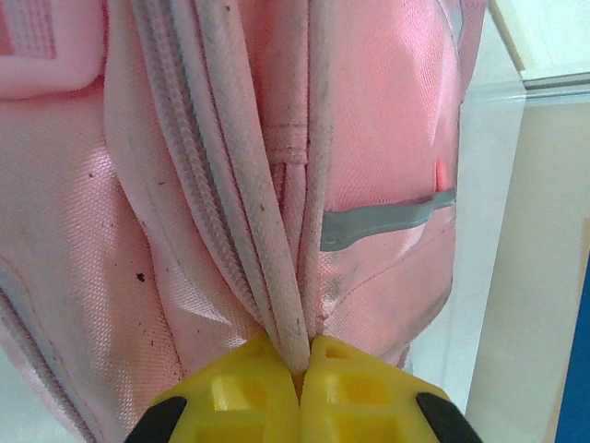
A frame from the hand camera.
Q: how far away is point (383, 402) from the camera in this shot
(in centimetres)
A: 6.4 centimetres
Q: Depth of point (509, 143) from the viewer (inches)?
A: 24.9 inches
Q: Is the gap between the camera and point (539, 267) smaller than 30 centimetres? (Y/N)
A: N
